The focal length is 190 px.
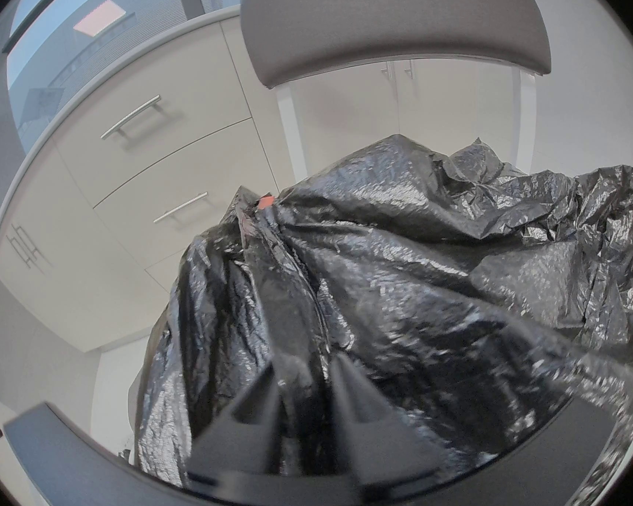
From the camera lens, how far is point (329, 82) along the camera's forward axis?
1.044 feet

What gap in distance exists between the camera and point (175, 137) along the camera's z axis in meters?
0.284

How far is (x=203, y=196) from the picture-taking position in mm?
371

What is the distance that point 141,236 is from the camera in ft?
1.200

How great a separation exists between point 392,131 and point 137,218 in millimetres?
659

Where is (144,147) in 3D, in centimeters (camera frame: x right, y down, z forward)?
(-34.1, -21.2, 26.6)

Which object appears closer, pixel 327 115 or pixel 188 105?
pixel 188 105

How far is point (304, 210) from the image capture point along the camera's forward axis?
0.123 m

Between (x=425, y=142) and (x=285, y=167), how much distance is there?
411mm

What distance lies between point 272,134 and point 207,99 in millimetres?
149

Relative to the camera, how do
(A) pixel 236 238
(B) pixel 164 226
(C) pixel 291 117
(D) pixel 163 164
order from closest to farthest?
(A) pixel 236 238
(C) pixel 291 117
(D) pixel 163 164
(B) pixel 164 226

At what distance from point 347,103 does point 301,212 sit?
1.271 feet

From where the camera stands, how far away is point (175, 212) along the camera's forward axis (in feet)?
1.219

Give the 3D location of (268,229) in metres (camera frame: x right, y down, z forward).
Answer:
(-0.032, -0.016, 0.126)

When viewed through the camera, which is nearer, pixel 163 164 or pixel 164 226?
pixel 163 164

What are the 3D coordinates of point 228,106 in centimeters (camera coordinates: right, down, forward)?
(-16.5, -28.0, 29.0)

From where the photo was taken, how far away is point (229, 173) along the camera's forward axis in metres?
0.370

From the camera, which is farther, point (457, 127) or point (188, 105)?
point (457, 127)

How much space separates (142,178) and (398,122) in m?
0.613

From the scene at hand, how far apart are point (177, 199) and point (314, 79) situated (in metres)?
0.388

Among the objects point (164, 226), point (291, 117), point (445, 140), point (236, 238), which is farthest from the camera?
point (445, 140)

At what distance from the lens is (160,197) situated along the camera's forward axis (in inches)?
13.28

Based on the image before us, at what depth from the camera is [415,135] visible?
44.7 centimetres
